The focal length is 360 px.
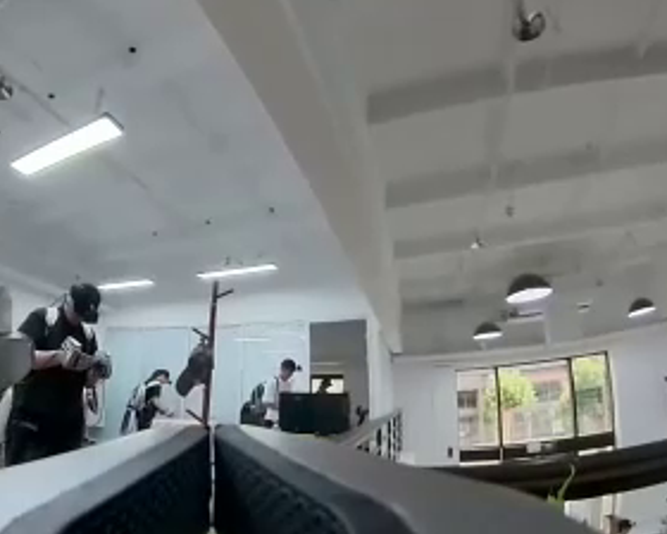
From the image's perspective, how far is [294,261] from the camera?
6.19 metres

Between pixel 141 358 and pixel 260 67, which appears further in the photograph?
pixel 141 358

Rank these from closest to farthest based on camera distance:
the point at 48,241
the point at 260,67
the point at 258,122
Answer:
the point at 260,67, the point at 258,122, the point at 48,241

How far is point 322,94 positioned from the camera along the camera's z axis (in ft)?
4.14

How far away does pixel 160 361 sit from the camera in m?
5.55

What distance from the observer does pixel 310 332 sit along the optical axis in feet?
18.97

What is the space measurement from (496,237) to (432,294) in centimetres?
187.5

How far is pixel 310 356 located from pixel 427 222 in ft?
8.66

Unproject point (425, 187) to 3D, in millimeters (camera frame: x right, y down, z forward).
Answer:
(1174, -985, 4652)

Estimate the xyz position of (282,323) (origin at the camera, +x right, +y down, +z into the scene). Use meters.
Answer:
(-0.799, 0.911, 5.799)

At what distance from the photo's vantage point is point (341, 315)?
227.98 inches

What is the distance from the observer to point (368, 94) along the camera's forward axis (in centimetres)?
326.4

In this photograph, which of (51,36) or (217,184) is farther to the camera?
(217,184)

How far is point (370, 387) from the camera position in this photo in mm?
5329

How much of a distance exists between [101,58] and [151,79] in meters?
0.47

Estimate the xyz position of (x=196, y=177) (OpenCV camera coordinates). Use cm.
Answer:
(-161.1, -109.7, 404.1)

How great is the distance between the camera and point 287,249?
616.7 cm

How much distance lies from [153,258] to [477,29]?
19.587 feet

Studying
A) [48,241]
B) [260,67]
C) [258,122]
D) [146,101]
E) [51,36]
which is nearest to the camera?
[260,67]

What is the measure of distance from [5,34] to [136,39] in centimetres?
110.5

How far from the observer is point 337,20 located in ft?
7.92

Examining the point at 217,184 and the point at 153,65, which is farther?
the point at 217,184

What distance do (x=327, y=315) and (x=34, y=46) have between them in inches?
203.55
